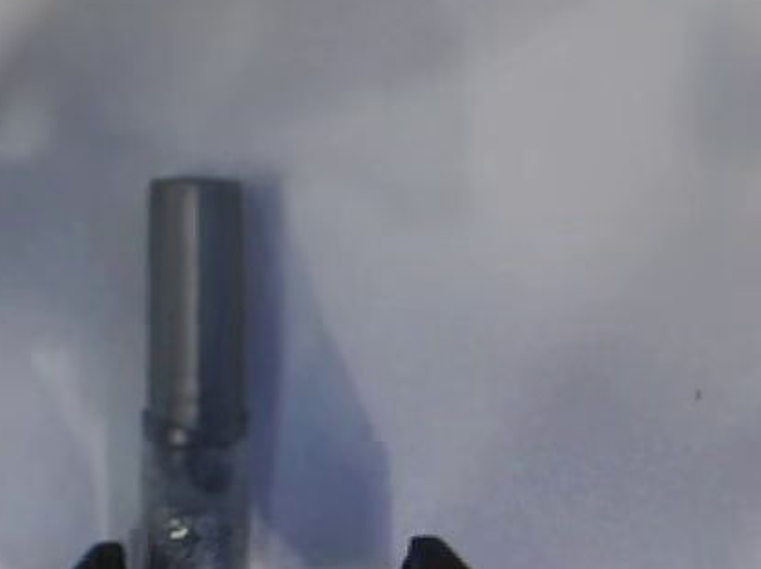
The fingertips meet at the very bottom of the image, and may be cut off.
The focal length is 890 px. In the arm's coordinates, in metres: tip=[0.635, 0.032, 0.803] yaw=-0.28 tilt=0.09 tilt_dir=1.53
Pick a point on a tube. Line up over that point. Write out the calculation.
Tube: pixel (196, 433)
Spot straight below the gripper: (259, 554)
Offset right in the picture ≈ -0.008 m
Offset up in the picture ≈ 0.021 m
Picture right, in the arm's axes = (cos(yaw), sin(yaw)) = (cos(-0.28), sin(-0.28)) = (0.961, -0.276)
Picture up, in the arm's axes = (-sin(yaw), cos(yaw)) = (0.276, 0.961)
Move = offset right × picture right + offset up × picture up = -0.008 × (0.961, -0.276) + 0.021 × (0.276, 0.961) = (-0.002, 0.022) m
Target = tip + move = (0.635, 0.032) + (-0.002, 0.022) = (0.633, 0.054) m
Length of the move = √((-0.002)² + 0.022²) = 0.022 m
Lined up to begin with (within 0.02 m)? 0.022 ≥ 0.02, so no
